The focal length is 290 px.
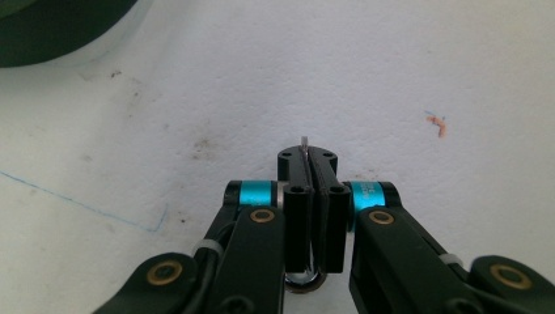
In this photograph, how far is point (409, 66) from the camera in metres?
0.134

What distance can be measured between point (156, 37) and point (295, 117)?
0.077 m

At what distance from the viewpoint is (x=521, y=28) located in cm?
13.6

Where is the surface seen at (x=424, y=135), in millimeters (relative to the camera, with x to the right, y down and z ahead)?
(67, -10, 130)

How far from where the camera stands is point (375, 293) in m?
0.066

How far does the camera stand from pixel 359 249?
0.072 meters

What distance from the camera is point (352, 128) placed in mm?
130

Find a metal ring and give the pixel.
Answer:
(304, 280)

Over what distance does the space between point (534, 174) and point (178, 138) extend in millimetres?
162

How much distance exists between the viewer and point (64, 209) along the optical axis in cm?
12.5

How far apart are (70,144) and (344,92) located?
0.128 metres

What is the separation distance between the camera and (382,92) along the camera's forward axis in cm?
13.2

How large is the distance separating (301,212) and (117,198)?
0.090 metres

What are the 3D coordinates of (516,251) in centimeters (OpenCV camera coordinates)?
(10.5, 4.2, 12.4)

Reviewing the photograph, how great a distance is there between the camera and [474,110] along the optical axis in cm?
13.1
